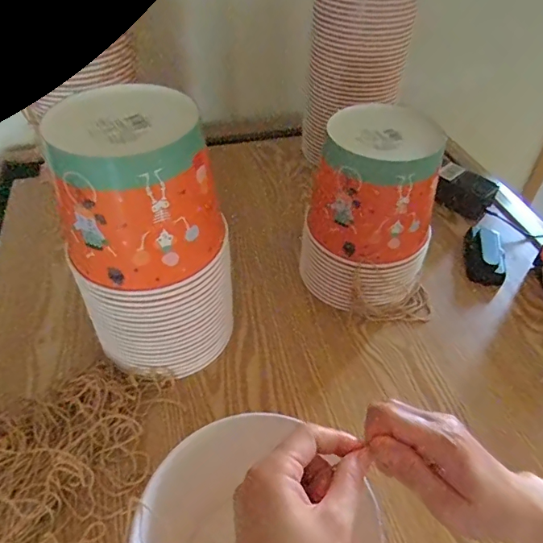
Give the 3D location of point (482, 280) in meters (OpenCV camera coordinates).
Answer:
(0.300, 0.013, 0.646)

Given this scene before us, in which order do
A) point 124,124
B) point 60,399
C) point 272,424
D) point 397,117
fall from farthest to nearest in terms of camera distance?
1. point 397,117
2. point 60,399
3. point 124,124
4. point 272,424

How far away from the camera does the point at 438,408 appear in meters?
0.513

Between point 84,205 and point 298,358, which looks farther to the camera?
point 298,358

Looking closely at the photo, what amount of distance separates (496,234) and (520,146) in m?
0.716

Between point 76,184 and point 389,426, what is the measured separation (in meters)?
0.290

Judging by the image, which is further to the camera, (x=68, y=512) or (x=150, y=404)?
(x=150, y=404)

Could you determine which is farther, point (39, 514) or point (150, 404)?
point (150, 404)

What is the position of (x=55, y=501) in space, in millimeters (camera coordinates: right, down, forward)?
(-197, 210, 414)

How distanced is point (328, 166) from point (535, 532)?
1.208ft

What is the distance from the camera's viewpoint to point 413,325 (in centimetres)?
59.0

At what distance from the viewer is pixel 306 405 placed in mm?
510

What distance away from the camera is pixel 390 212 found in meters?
0.497

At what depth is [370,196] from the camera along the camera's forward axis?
1.606 feet

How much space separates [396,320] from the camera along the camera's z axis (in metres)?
0.593

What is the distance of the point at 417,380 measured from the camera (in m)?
0.535

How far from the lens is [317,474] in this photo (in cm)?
27.2

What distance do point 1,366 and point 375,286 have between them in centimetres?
45.3

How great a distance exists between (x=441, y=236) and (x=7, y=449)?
0.622 m

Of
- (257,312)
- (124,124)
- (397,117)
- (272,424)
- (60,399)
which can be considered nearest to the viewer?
(272,424)

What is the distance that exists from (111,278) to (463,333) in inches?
17.20

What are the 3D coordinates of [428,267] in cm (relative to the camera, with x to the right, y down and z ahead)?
(22.5, -0.5, 65.2)

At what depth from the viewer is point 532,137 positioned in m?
1.222
